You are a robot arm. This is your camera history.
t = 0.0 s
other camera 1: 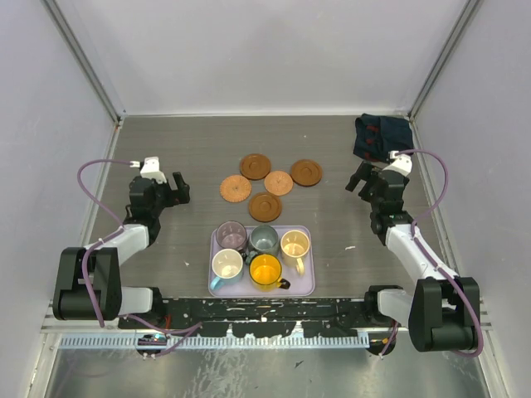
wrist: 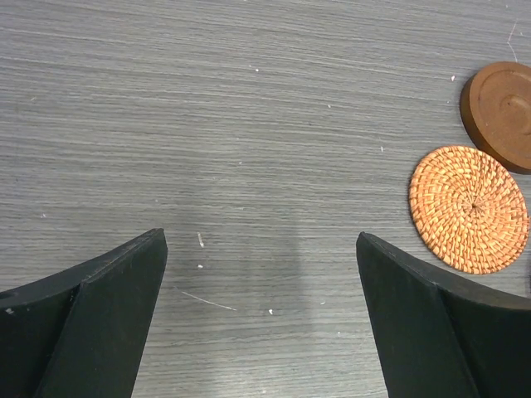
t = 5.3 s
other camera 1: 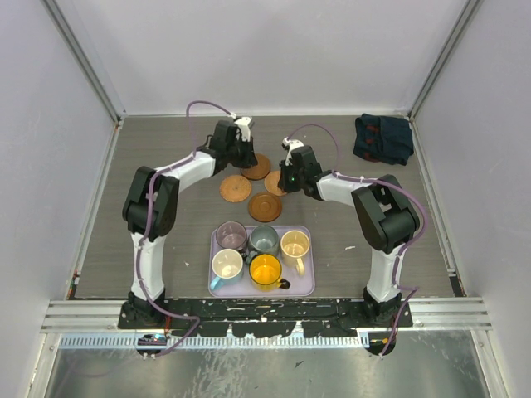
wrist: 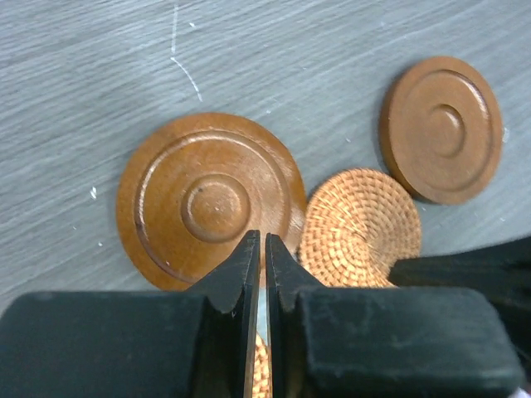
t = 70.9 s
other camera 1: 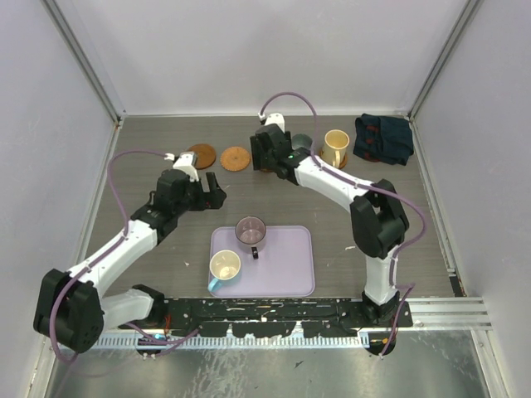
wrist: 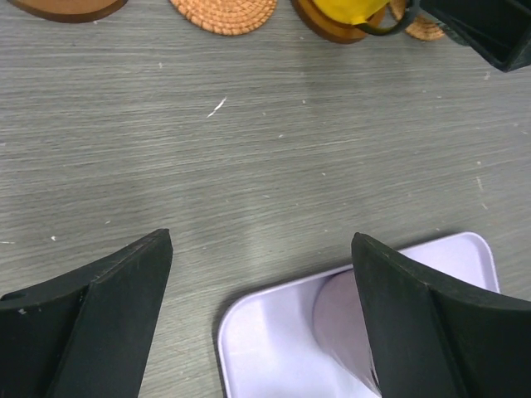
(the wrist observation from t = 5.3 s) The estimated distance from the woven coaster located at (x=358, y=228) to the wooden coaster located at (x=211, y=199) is 101 mm.
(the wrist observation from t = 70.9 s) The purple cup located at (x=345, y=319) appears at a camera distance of 235 mm.
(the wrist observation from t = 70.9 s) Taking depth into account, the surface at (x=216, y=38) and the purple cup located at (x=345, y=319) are 253 mm apart.
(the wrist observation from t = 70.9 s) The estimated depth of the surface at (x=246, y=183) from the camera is 280 mm.
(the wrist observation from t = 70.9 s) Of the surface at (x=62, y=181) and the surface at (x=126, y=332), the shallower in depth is the surface at (x=126, y=332).
